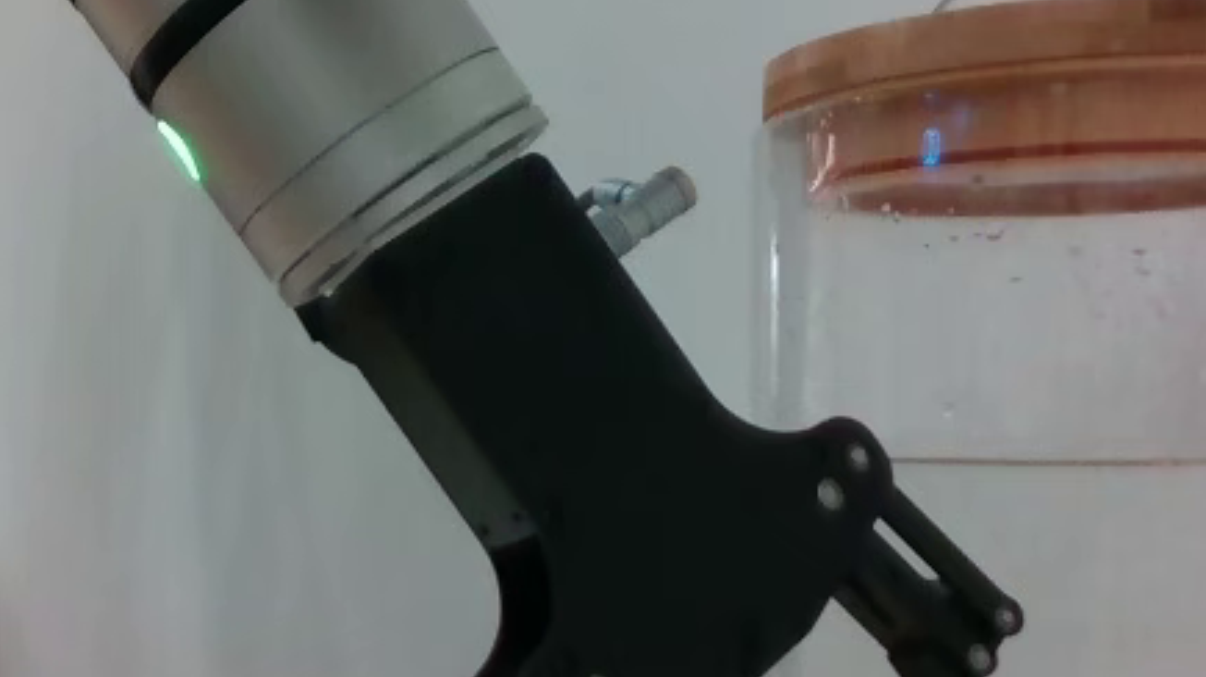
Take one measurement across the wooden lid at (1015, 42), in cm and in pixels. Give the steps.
True size ≈ 1.7 cm
Endpoints: (1011, 3), (1020, 80)
Size in pixels = √((1020 - 1011)² + (80 - 3)²) = 78 px
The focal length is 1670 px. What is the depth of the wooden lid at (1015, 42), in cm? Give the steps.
Depth = focal length × true size / size in pixels = 1670 × 1.7 / 78 = 36.4 cm
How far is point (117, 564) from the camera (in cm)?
160.2
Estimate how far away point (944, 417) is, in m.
0.384
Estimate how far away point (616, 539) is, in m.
0.283
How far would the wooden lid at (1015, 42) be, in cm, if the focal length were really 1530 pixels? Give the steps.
Depth = focal length × true size / size in pixels = 1530 × 1.7 / 78 = 33.3 cm
